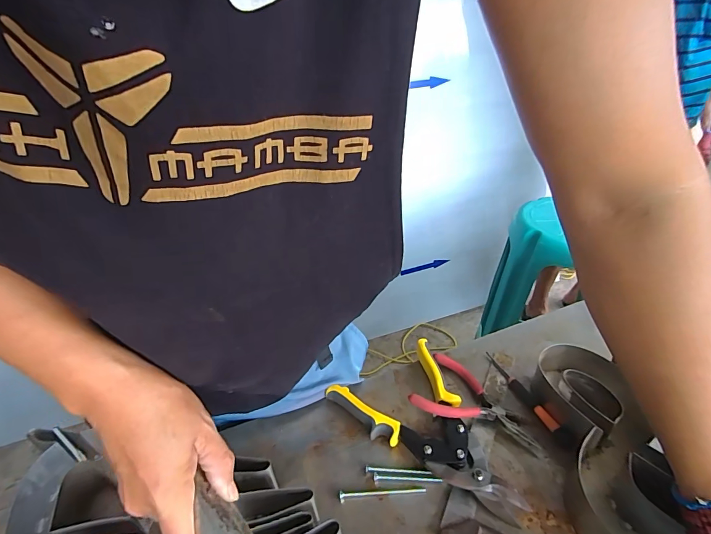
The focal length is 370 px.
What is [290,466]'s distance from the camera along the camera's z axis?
0.416m

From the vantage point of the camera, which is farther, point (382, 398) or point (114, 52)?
point (382, 398)

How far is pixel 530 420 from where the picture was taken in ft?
1.433

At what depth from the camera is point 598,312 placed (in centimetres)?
30.1

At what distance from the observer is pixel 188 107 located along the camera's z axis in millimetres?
149

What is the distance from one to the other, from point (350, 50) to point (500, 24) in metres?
0.091

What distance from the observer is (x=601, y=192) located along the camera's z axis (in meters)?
0.249

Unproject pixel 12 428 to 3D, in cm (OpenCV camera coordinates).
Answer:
(-120.3, 56.3, 130.2)

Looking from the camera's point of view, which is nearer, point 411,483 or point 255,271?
point 255,271

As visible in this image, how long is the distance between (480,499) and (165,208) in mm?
387

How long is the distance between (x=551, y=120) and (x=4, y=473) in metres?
1.733

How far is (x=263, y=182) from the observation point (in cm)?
19.2

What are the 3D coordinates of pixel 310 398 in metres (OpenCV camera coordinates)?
(-0.056, 0.164, 0.463)

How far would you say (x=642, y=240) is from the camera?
0.254 meters

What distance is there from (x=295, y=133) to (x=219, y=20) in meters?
0.058

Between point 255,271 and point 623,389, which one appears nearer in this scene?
point 255,271

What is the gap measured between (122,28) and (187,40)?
2.1cm

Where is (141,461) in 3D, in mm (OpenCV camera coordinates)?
(-148, 134, 257)

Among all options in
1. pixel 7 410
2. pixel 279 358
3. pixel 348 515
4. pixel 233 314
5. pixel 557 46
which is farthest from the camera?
pixel 7 410

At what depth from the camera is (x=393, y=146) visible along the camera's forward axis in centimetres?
20.6

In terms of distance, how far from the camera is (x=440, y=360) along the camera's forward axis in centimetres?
51.4

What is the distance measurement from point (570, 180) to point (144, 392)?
0.341 metres

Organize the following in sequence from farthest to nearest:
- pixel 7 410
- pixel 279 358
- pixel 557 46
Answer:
1. pixel 7 410
2. pixel 279 358
3. pixel 557 46
